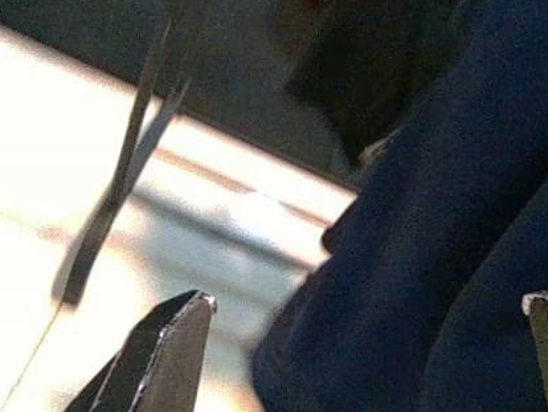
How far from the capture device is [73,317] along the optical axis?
81.7 centimetres

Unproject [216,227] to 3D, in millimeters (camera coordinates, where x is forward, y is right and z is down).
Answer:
(995, -102, 39)

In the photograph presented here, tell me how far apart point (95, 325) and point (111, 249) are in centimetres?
13.2

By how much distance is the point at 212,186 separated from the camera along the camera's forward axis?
105.7cm

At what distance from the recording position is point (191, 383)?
97mm

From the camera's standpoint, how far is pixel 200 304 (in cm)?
10.3

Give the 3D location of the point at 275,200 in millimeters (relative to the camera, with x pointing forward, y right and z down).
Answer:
(1095, 6, -10)

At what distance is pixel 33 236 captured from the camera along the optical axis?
0.877 m

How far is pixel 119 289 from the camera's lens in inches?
33.98

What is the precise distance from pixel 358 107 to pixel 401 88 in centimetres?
6.6

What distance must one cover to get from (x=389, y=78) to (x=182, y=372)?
21.71 inches

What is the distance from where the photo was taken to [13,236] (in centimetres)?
86.8

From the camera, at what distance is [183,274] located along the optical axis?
90.9 cm

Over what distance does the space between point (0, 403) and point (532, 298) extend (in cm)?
77.1

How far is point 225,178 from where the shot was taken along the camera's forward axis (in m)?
1.084

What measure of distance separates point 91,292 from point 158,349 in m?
0.812

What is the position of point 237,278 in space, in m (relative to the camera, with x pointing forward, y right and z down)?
(0.938, -0.061, 0.126)
